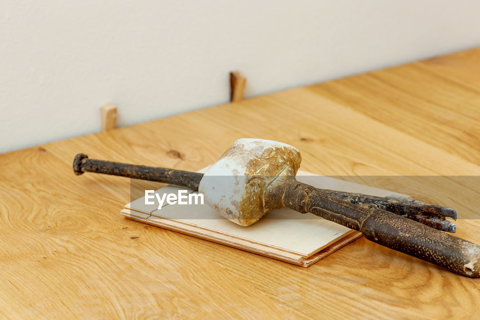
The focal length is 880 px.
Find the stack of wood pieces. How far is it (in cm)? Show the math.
Location: (265, 233)
Edges: (120, 212), (399, 194)
Size in the image = sqrt((399 - 120)^2 + (212 - 194)^2) = 280 px
Real size: about 31.8 cm
Depth = focal length * real size / size in the image = 880 * 31.8 / 280 = 99.9 cm
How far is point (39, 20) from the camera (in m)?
1.200
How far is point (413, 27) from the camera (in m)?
1.582
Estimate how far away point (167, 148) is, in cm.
126.3
